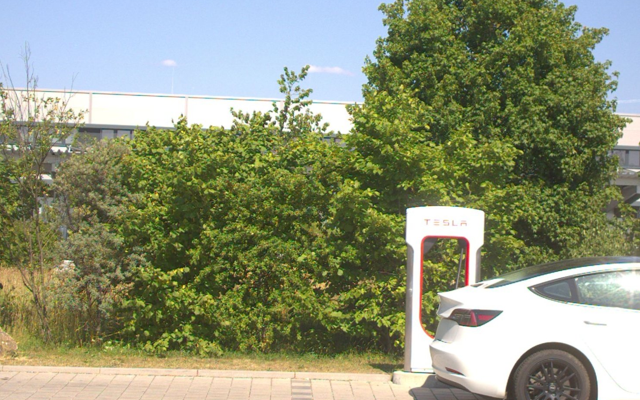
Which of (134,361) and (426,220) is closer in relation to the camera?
(426,220)

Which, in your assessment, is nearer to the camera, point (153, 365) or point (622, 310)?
point (622, 310)

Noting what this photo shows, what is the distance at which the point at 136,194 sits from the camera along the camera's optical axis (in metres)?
17.9

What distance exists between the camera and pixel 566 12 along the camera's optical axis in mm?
19913

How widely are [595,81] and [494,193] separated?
2781 millimetres

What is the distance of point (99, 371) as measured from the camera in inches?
604

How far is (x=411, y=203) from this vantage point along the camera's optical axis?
17540 millimetres

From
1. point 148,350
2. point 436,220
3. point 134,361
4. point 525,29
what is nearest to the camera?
point 436,220

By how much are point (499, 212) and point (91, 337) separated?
5241mm

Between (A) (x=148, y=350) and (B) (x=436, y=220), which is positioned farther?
(A) (x=148, y=350)

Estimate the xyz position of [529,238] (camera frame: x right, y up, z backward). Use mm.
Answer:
(2500, -457, -17820)

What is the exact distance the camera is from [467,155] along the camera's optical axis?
19378mm

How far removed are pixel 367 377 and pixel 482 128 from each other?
146 inches

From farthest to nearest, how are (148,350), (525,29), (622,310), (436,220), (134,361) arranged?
(525,29)
(148,350)
(134,361)
(436,220)
(622,310)

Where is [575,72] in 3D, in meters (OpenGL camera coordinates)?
(3.43, 1.70, -20.07)

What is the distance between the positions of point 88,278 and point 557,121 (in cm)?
681

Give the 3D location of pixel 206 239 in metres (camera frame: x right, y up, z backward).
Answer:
(-1.33, -0.46, -17.41)

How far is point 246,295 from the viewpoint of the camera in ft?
58.1

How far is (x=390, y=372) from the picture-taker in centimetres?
1584

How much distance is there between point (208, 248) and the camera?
17384mm

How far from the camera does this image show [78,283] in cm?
1748

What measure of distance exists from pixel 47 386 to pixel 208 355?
3162 mm

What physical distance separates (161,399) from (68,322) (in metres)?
5.51
